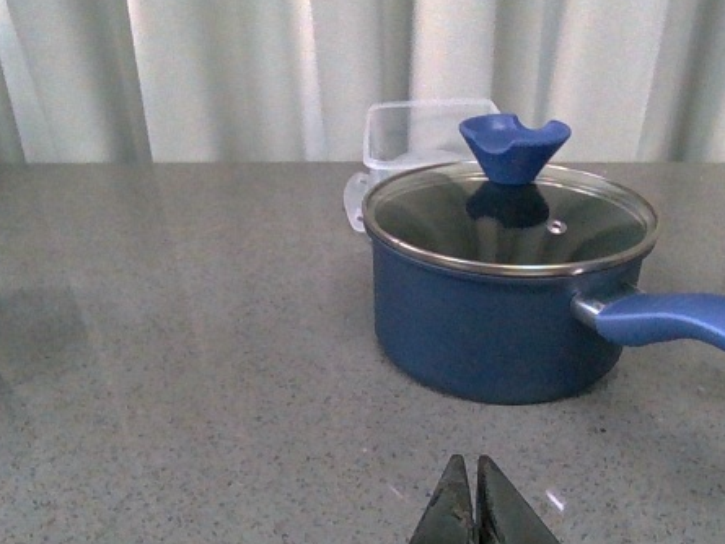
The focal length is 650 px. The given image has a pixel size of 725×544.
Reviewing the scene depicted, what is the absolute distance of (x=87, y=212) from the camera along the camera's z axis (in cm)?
64.9

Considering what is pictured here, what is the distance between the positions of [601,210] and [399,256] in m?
0.128

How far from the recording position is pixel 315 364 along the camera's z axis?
15.77 inches

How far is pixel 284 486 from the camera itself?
30.8cm

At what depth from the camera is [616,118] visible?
0.741 meters

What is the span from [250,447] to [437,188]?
0.193 m

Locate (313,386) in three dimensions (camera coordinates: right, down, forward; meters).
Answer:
(-0.028, 0.068, 0.379)

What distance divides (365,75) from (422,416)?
1.586 feet

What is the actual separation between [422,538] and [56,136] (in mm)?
814

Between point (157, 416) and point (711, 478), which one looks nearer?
point (711, 478)

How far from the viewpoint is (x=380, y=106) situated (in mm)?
705

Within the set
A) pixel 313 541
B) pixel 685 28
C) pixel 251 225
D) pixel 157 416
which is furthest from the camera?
pixel 685 28

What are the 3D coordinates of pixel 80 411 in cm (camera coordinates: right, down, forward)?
(-15.8, 7.9, 36.7)

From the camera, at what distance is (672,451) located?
31.8 cm

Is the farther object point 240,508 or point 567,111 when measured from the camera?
point 567,111

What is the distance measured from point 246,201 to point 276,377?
31.3cm

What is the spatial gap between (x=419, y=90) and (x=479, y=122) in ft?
1.225

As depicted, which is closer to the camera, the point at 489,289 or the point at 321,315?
the point at 489,289

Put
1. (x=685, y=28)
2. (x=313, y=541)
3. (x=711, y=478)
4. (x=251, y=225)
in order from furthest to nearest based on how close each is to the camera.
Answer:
(x=685, y=28)
(x=251, y=225)
(x=711, y=478)
(x=313, y=541)

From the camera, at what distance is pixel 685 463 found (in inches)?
12.23

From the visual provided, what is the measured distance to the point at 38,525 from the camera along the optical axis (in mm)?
292

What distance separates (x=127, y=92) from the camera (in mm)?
781

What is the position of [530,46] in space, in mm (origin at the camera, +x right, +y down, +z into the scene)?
(186, -249, 728)
